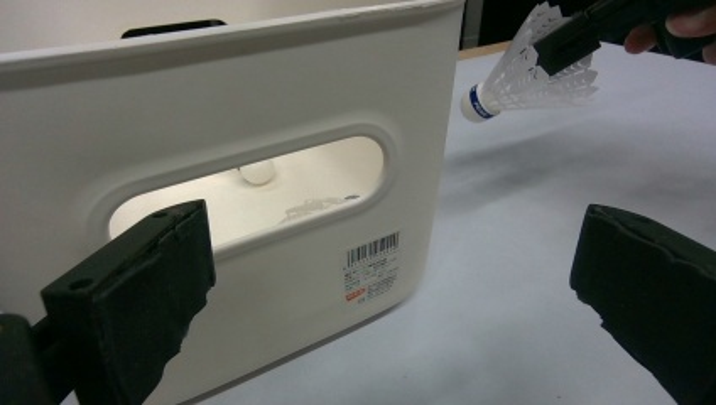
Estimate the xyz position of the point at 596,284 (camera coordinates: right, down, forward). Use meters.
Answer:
(0.055, 0.019, 0.083)

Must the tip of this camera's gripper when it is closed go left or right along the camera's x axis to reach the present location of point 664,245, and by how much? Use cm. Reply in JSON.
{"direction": "right", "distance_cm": 4.8}

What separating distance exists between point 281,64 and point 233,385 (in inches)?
5.69

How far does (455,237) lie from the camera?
0.796 ft

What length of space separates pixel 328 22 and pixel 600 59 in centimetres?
58.6

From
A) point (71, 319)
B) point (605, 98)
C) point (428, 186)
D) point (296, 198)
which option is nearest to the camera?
point (71, 319)

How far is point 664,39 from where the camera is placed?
205 millimetres

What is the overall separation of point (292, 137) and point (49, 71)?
0.188ft

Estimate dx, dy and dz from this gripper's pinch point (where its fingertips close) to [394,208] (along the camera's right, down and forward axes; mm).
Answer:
(5, -5, 37)

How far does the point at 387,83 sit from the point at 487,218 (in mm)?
168

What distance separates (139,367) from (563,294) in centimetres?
20.7

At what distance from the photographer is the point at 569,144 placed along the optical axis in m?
0.335

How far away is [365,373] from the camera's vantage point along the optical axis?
0.559 feet

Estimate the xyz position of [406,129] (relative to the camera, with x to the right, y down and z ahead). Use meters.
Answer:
(0.017, -0.026, 0.132)

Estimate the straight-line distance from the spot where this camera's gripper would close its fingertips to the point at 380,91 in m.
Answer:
0.043

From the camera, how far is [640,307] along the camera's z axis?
0.240 ft

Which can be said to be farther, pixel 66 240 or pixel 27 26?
pixel 27 26

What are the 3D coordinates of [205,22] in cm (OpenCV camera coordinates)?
(-12.4, -14.6, 29.6)

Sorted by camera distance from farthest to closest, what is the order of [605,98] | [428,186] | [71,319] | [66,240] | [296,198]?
[605,98] → [296,198] → [428,186] → [66,240] → [71,319]

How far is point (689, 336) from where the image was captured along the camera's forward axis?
0.064m

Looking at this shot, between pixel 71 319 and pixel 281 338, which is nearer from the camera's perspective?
pixel 71 319

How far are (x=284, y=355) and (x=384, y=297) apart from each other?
5.4 centimetres

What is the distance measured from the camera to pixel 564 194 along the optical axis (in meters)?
0.275

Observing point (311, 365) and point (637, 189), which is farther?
point (637, 189)

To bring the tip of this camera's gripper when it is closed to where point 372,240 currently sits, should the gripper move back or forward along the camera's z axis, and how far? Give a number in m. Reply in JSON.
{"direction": "forward", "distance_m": 0.041}

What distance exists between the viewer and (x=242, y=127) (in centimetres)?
10.2

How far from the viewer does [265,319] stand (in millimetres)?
149
